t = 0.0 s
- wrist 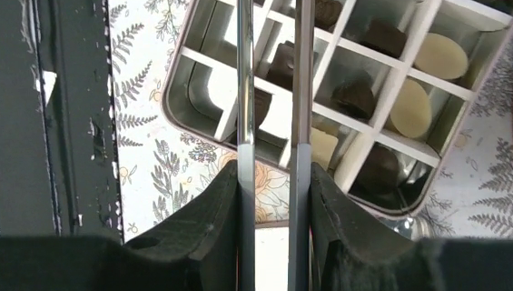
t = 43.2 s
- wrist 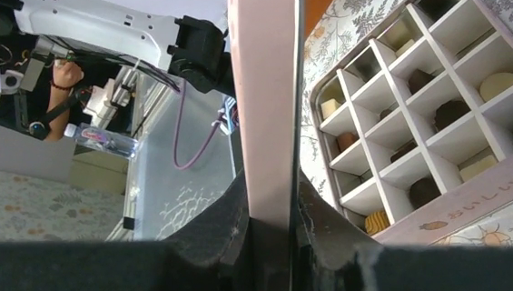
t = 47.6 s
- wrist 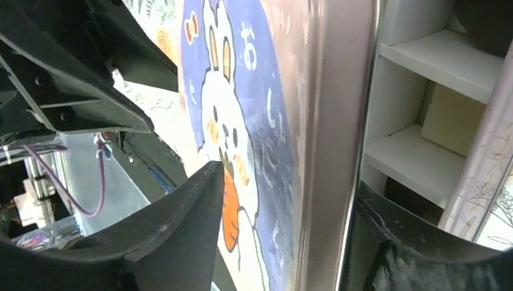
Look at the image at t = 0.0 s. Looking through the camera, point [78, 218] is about 35.5 cm away.
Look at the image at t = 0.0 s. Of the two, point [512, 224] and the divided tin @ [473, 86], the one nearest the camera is the divided tin @ [473, 86].
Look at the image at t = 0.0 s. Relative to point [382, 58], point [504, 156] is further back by 4.8 cm.
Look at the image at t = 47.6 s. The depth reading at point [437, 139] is 19.0 cm.
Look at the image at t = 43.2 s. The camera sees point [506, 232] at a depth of 26.9 cm.
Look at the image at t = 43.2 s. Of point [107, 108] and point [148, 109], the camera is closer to point [148, 109].
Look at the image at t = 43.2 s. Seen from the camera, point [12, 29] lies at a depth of 49.6 cm.
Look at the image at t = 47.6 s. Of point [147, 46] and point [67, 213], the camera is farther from point [67, 213].
